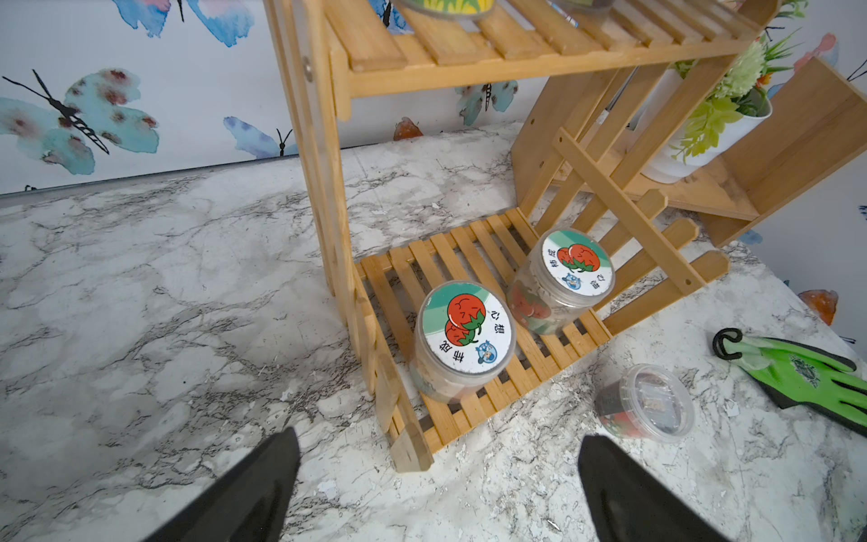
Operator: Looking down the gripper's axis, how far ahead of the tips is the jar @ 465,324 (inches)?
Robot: 5.6 in more.
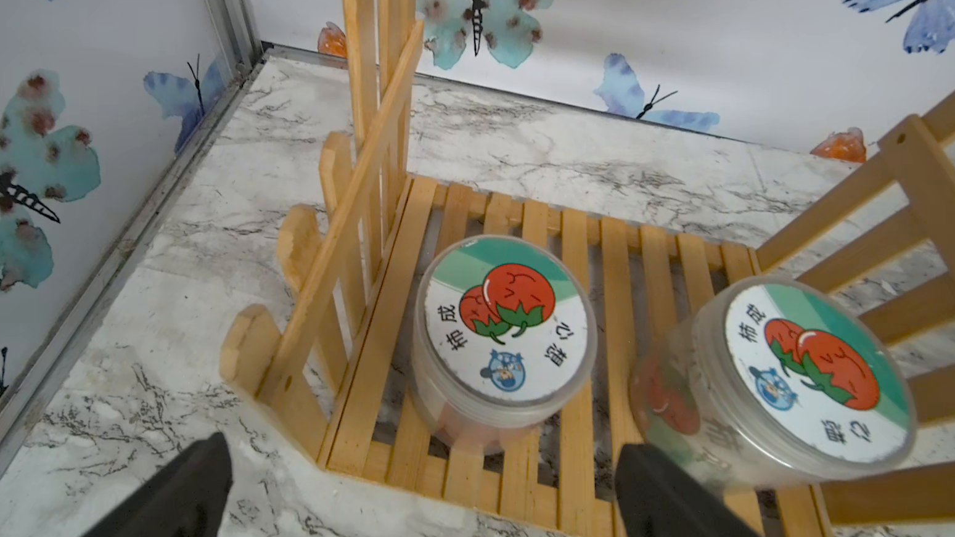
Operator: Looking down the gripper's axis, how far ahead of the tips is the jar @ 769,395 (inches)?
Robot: 2.4 in more.
